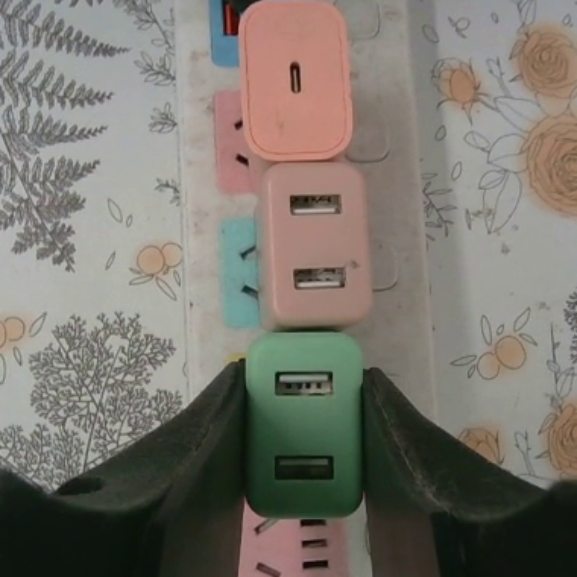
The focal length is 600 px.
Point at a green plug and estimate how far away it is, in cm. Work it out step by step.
Pixel: (305, 441)
Endpoints: (303, 333), (305, 518)
Size in the image = √((305 − 303)² + (518 − 333)²) = 185 px
Actual size ≈ 3.9 cm
Depth = focal length × actual size / size in the image = 600 × 3.9 / 185 = 12.6 cm
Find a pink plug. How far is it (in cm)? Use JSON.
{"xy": [313, 245], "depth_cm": 14.2}
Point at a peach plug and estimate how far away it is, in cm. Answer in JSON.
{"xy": [296, 78], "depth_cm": 14.8}
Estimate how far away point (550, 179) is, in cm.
23.1
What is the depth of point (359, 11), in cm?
19.7
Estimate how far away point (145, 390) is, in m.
0.209
